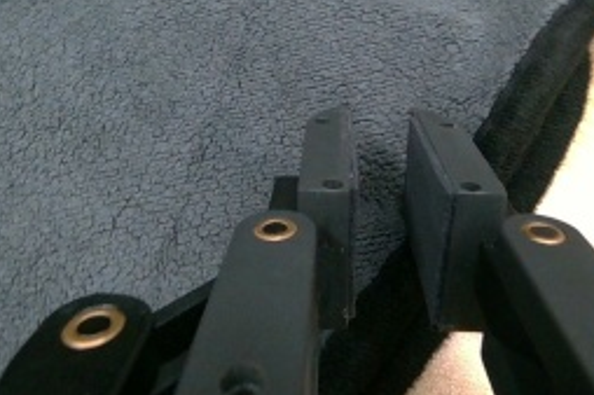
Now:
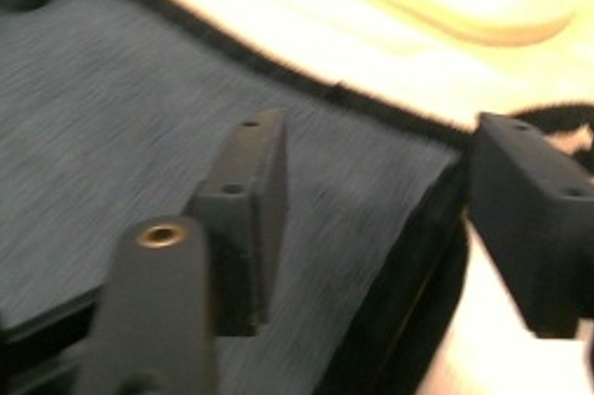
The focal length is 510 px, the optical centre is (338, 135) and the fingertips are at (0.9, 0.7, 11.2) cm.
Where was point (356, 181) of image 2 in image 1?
[474, 16]
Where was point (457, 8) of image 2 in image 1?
out of view
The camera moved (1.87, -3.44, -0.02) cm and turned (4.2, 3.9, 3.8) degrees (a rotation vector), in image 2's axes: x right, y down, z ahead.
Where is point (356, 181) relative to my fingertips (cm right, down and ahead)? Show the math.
Same point in image 1: (474, 16)
Lens distortion: small
With the camera's turn undone = (474, 16) rotated by (-4.2, -3.9, -3.8) degrees = (429, 49)
Parallax in y = 49 - 181 = -132 px
Pixels from centre = 49 - 135 = -86 px
Depth = (focal length · move down - pixels from centre · move ahead) / parallax = (510 · (-3.44) - (-86) · (-0.02)) / (-132) = (-1754.4 - 1.72) / (-132) = -1756.12 / (-132) = 13.3 cm
Right of the camera = (x - centre x) · depth / focal length = (356 - 338) · 13.3 / 510 = 0.5 cm
Down from the camera = (y - centre y) · depth / focal length = (181 - 135) · 13.3 / 510 = 1.2 cm
From the fingertips = (right, down, depth) - fingertips = (0.5, 1.2, 13.3) - (0.9, 0.7, 11.2) = (-0.4, 0.5, 2.1) cm
Between the fingers? no
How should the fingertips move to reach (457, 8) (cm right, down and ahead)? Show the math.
Same point in image 1: out of view, so can't triangulate
Depth ≈ 17.3 cm
Right of the camera = (x - centre x) · depth / focal length = (457 - 338) · 17.3 / 510 = 4.0 cm
Down from the camera = (y - centre y) · depth / focal length = (8 - 135) · 17.3 / 510 = -4.3 cm
From the fingertips = (right, down, depth) - fingertips = (4.0, -4.3, 17.3) - (0.9, 0.7, 11.2) = (3.1, -5.0, 6.1) cm
Between the fingers? no
